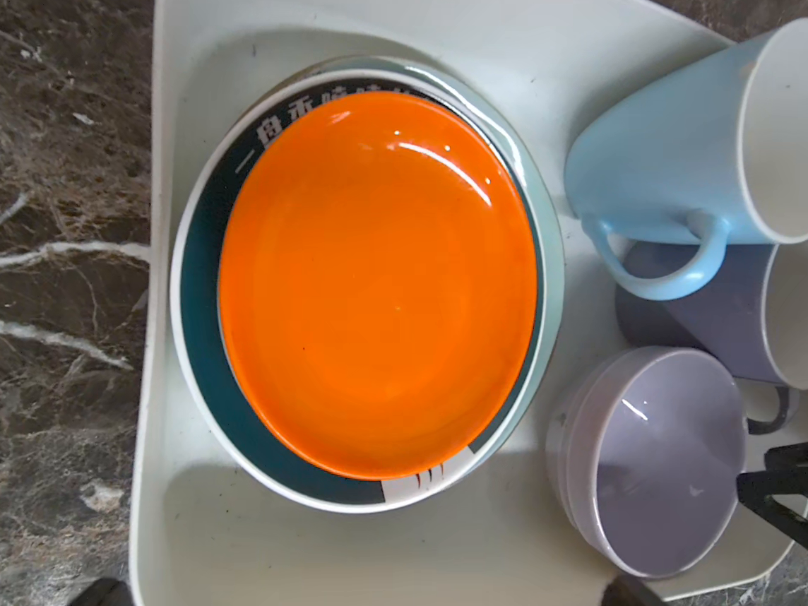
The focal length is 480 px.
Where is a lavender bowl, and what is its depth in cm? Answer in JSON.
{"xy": [645, 444], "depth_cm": 29.8}
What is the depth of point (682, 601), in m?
0.369
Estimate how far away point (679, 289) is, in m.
0.206
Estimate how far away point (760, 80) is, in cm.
21.8
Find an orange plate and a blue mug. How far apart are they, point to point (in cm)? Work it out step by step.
Orange plate: at (376, 268), depth ≈ 20.8 cm
Blue mug: at (720, 158), depth ≈ 19.0 cm
Difference across the image ≈ 14.2 cm
Depth difference = 20.8 - 19.0 = 1.8 cm
Distance = sqrt(difference across the image^2 + depth difference^2) = sqrt(14.2^2 + 1.8^2) = 14.3 cm
